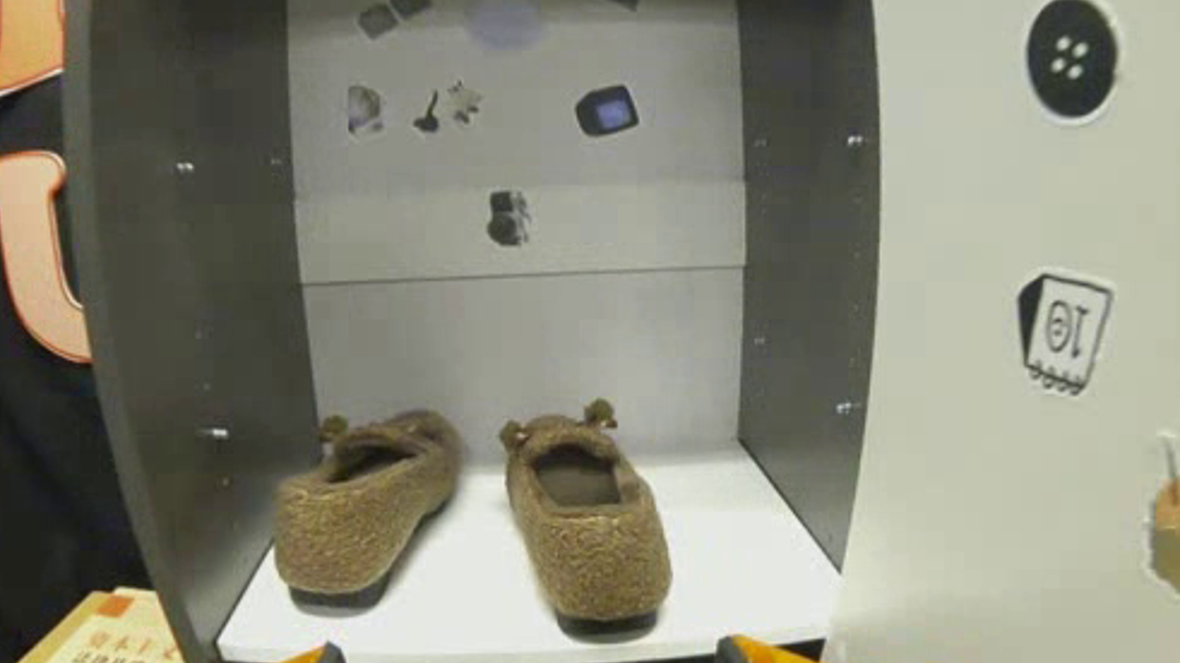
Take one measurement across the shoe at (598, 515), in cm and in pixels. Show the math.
Physical size: about 6.8 cm
Endpoints: (525, 540), (653, 497)
Size in the image = sqrt((653 - 525)^2 + (540 - 497)^2) = 135 px
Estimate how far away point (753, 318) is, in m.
0.558
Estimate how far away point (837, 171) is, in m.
0.377
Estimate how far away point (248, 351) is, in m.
0.456
